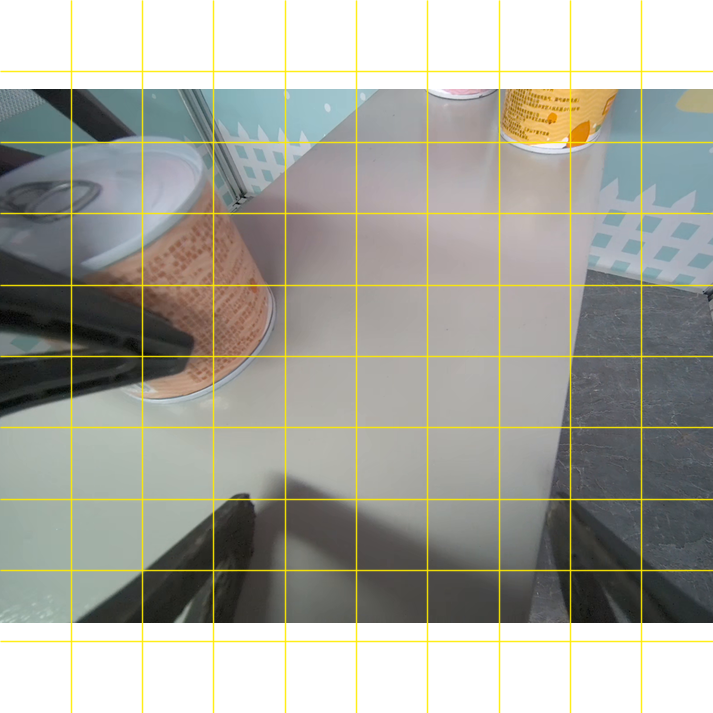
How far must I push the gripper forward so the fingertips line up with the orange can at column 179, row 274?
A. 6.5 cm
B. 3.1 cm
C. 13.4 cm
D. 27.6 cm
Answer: B
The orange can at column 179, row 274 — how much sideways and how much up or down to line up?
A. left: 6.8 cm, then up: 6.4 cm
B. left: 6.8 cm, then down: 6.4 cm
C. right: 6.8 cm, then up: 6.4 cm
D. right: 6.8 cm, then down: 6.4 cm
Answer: A
